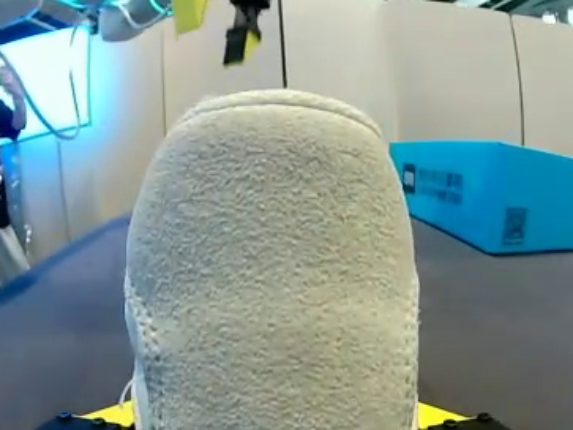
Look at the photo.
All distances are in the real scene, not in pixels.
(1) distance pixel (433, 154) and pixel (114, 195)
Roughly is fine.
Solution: ~175 cm.
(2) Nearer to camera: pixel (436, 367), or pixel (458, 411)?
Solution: Pixel (458, 411).
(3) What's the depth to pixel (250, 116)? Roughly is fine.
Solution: ~7 cm.
